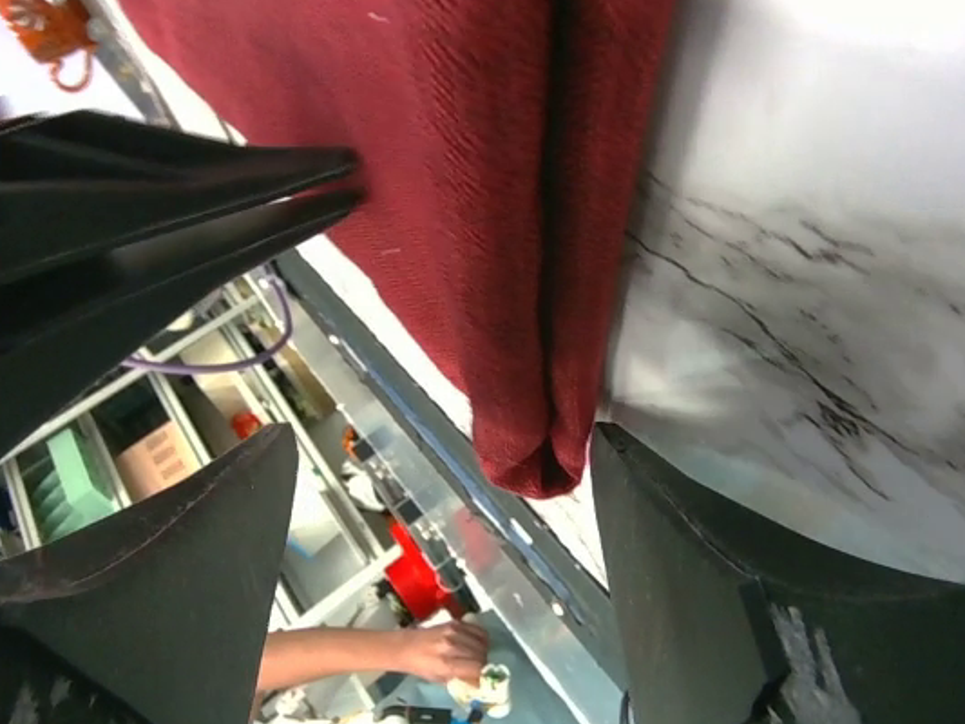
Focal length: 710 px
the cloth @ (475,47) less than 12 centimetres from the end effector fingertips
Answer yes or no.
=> Yes.
